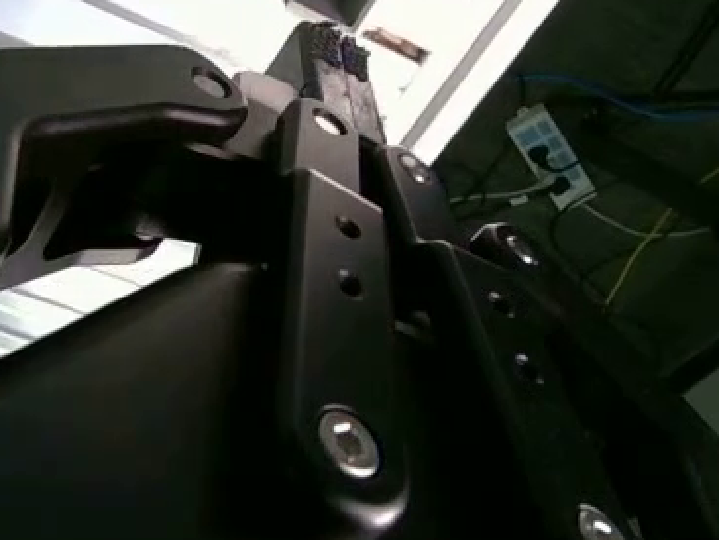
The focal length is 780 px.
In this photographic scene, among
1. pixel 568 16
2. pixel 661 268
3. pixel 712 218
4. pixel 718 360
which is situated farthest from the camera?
pixel 718 360

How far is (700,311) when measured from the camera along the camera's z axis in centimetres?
172.8

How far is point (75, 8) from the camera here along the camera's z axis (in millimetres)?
332

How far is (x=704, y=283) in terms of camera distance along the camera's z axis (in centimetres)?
167.0

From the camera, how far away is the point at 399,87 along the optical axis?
0.379 m

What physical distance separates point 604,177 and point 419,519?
145.9cm

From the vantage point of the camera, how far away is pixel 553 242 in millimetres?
1567

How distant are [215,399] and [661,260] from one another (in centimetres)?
164.9

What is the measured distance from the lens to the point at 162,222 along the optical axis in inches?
4.48

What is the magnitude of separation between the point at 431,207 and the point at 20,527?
0.090m

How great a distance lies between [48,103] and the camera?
0.090m

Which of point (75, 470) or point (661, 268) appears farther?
point (661, 268)

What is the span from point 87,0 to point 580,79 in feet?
3.677

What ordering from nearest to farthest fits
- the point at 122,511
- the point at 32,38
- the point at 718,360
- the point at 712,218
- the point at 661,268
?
the point at 122,511 → the point at 32,38 → the point at 712,218 → the point at 661,268 → the point at 718,360

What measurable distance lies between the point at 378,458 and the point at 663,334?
5.992ft

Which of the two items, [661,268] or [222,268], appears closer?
[222,268]

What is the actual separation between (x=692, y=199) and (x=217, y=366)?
1.529 m

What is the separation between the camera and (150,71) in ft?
0.359

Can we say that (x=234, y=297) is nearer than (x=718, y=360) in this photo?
Yes

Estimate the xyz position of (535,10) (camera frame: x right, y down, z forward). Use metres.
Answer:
(0.078, -0.117, 0.356)

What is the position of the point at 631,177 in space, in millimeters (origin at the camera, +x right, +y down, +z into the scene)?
(474, -165, 1434)

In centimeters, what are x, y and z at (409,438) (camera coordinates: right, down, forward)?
(0.5, 1.9, 9.0)

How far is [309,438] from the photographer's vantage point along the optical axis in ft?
0.228
